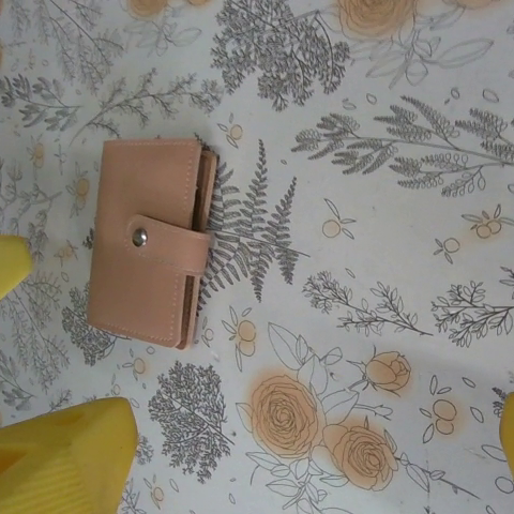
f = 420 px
Operator: Would a gripper nudging the round metal snap straight to the image's vertical midline push it left or right?
Robot: right
Operator: Would nudging the round metal snap a little to the right in the camera's view make the gap between the round metal snap and the gripper smaller or larger?
Robot: smaller
